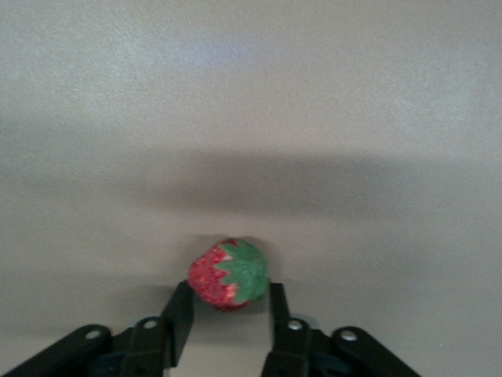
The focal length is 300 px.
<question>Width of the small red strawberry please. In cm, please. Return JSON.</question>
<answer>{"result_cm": 3.4}</answer>
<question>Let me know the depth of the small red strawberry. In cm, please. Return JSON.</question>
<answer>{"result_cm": 13.5}</answer>
